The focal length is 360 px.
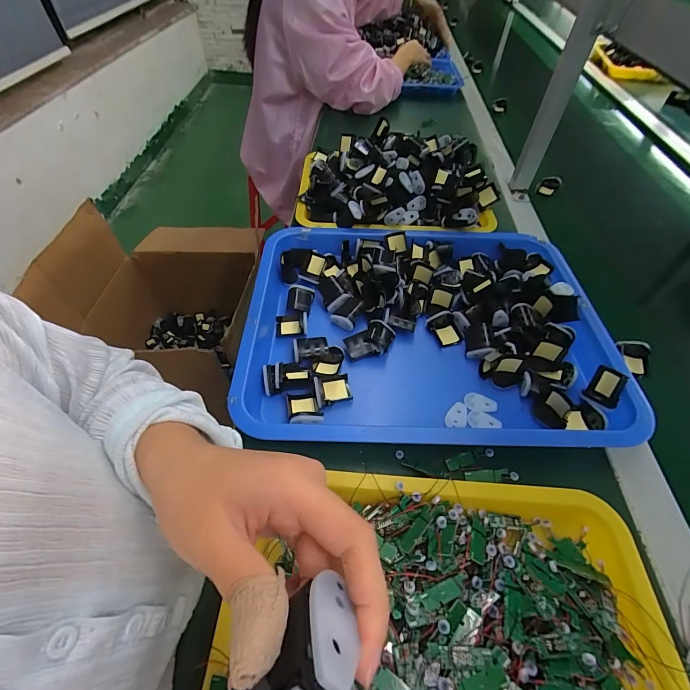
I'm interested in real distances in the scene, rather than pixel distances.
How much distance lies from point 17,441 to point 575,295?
55.5cm

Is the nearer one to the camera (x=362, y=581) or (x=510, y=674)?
(x=362, y=581)

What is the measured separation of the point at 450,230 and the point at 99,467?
0.533 meters

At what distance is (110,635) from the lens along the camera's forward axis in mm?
176

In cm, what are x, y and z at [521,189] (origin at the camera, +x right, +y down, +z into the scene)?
(34.2, -30.3, 68.8)

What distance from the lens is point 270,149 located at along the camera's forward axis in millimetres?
1119

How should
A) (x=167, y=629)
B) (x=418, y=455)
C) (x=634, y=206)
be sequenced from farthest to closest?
(x=634, y=206) > (x=418, y=455) > (x=167, y=629)

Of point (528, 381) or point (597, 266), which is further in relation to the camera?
point (597, 266)

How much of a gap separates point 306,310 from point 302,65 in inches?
32.01

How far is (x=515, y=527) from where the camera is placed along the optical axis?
32.8 cm

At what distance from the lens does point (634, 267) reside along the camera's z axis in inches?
32.78

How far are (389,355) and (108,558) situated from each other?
34.7cm

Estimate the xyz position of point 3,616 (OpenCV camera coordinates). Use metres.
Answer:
(-0.137, 0.109, 0.145)

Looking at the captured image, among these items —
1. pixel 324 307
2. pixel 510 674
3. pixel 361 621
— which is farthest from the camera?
pixel 324 307

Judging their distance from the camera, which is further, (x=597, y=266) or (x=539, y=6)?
(x=539, y=6)

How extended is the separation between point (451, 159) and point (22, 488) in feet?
2.228

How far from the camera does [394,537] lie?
30.4cm

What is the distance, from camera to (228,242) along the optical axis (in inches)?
44.54

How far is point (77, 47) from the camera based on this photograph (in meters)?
1.733

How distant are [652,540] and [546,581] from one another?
0.402 ft

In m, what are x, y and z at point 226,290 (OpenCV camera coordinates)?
(-0.412, -0.193, 1.228)

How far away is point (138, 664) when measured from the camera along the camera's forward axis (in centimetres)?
19.5

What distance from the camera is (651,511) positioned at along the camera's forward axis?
1.134ft
